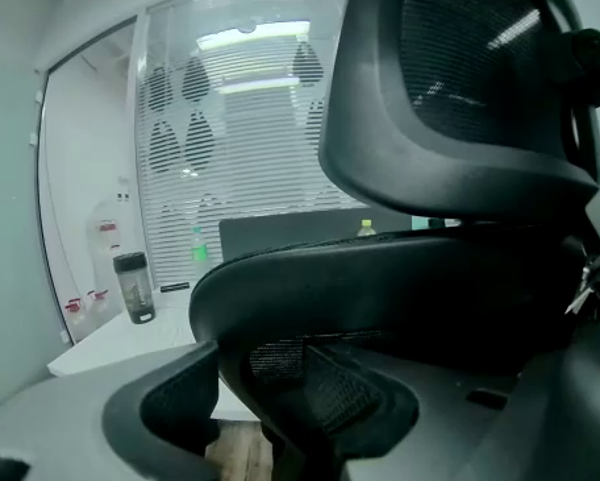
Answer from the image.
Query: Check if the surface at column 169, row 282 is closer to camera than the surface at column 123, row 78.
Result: Yes
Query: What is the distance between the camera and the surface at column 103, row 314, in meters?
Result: The camera is 1.137 m from the surface at column 103, row 314.
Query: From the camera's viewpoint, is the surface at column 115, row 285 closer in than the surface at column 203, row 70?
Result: No
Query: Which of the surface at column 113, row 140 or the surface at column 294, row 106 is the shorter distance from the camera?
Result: It's the surface at column 294, row 106.
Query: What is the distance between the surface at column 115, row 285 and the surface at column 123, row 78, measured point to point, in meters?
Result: Just about 2.643 m.
